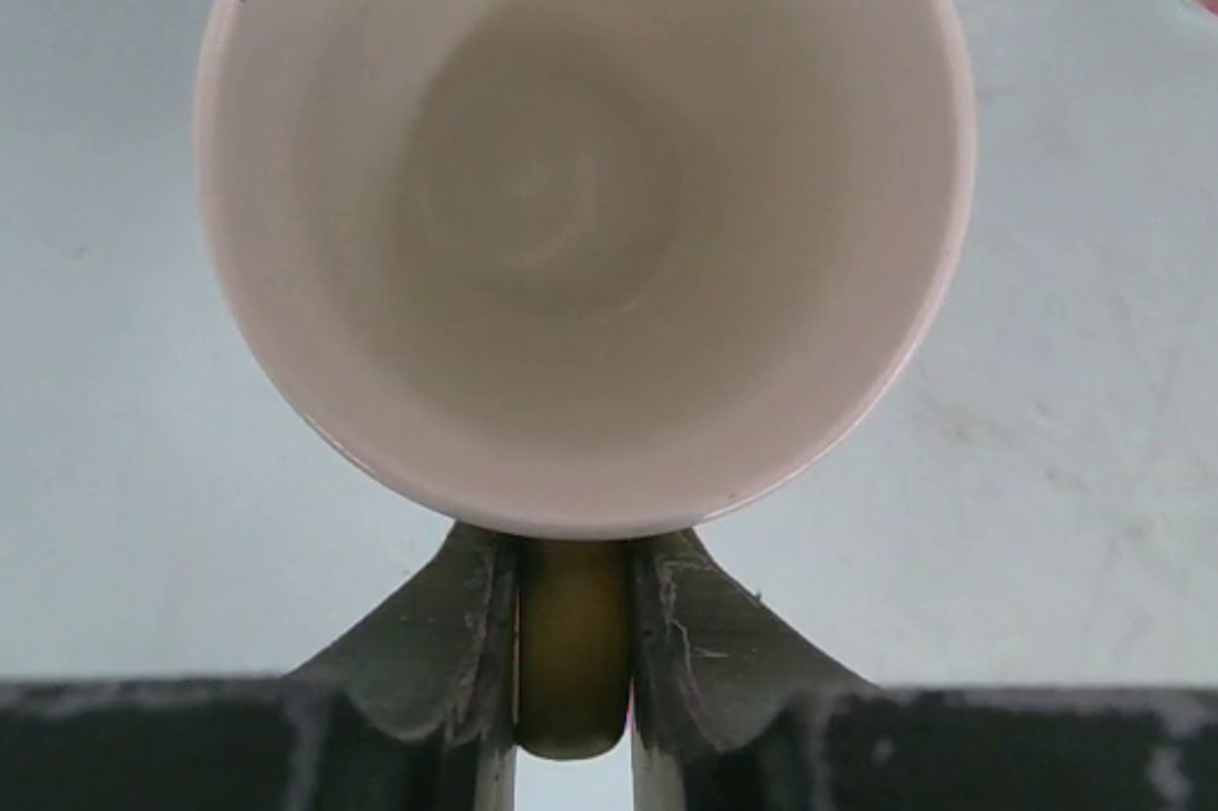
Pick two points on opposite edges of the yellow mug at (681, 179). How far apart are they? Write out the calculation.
True size ≈ 7.9 cm
Opposite edges: (202, 179), (973, 179)
Size in pixels = 973 - 202 = 771 px
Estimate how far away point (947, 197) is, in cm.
10.5
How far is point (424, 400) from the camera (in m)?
0.119
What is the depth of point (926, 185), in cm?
10.8
